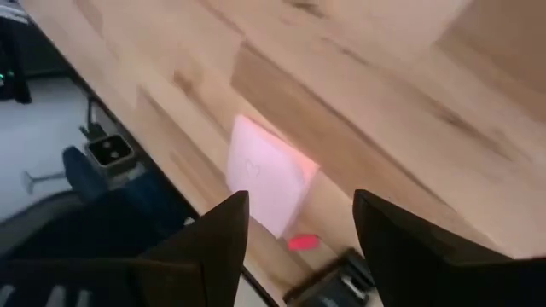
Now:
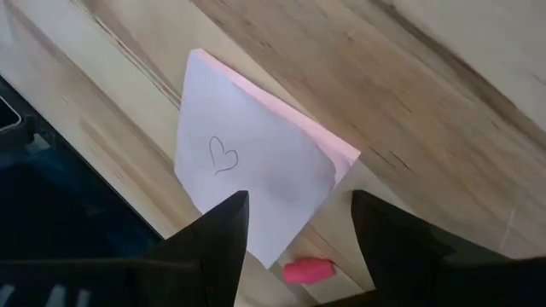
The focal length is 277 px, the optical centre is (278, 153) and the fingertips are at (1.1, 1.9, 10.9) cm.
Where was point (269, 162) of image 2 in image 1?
[275, 171]
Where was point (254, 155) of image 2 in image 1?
[268, 169]
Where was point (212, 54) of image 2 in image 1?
[248, 117]
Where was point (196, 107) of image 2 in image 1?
[239, 144]
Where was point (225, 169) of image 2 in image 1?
[253, 176]
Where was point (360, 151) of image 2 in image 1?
[320, 165]
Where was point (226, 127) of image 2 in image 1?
[254, 155]
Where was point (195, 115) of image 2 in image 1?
[238, 148]
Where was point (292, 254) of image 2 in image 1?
[293, 232]
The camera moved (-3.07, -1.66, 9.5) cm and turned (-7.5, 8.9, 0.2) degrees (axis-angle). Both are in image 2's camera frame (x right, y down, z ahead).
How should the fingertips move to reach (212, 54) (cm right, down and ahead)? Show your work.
Same point in image 1: (248, 117)
Lens distortion: small
Without the rotation = (248, 117) rotated by (7.5, -8.9, -0.2) degrees = (202, 78)
Parallax in y = 78 - 54 = 24 px
Pixels from centre = 78 - 153 = -75 px
Depth = (focal length · move down - pixels from centre · move ahead) / parallax = (277 · (-1.66) - (-75) · 9.5) / 24 = (-459.82 - (-712.5)) / 24 = 252.68 / 24 = 10.5 cm
Right of the camera = (x - centre x) · depth / focal length = (212 - 278) · 10.5 / 277 = -2.5 cm
Down from the camera = (y - centre y) · depth / focal length = (54 - 153) · 10.5 / 277 = -3.8 cm
From the fingertips = (right, down, depth) - fingertips = (-2.5, -3.8, 10.5) - (1.1, 1.9, 10.9) = (-3.6, -5.7, -0.4) cm
Is that point where the fingertips would close? no
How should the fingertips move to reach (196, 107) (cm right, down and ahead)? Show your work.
Same point in image 1: (239, 144)
Lens distortion: small
Without the rotation = (239, 144) rotated by (7.5, -8.9, -0.2) degrees = (193, 107)
Parallax in x = 193 - 196 = -3 px, too small to triangulate
Estimated depth ≈ 12.9 cm
Right of the camera = (x - centre x) · depth / focal length = (196 - 278) · 12.9 / 277 = -3.8 cm
Down from the camera = (y - centre y) · depth / focal length = (107 - 153) · 12.9 / 277 = -2.1 cm
From the fingertips = (right, down, depth) - fingertips = (-3.8, -2.1, 12.9) - (1.1, 1.9, 10.9) = (-4.9, -4.0, 2.0) cm
Is that point where the fingertips would close? no
